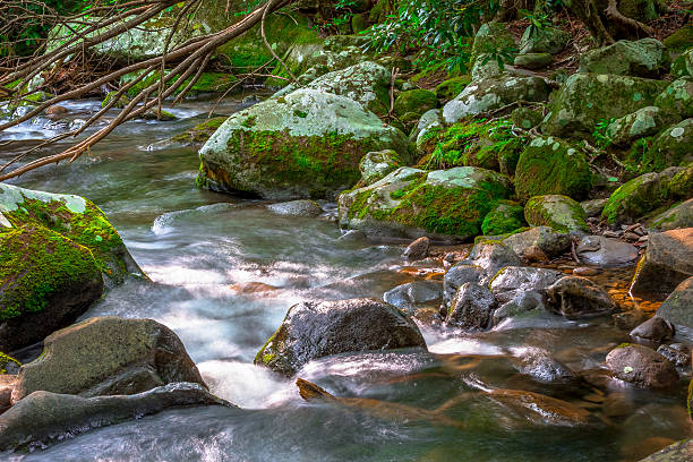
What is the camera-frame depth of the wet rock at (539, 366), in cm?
333.2
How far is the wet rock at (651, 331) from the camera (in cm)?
355.1
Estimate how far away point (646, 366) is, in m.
3.182
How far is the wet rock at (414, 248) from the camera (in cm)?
560.5
